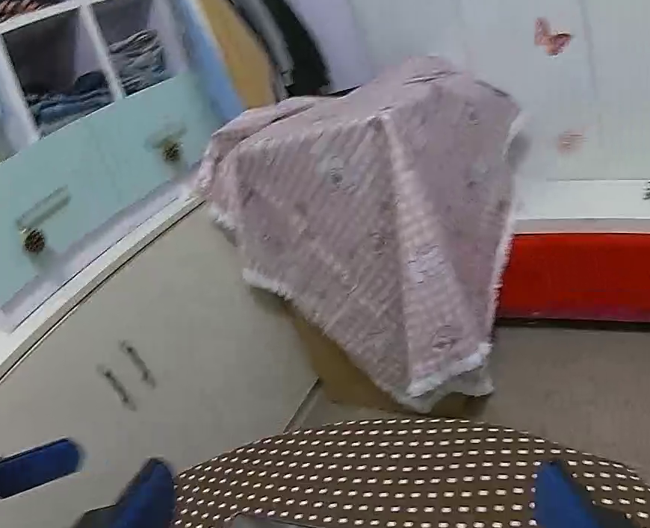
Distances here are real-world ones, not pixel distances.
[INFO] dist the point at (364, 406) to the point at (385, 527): 1088 millimeters
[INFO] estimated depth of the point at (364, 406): 1330 millimeters
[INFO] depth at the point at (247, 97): 1198 millimeters
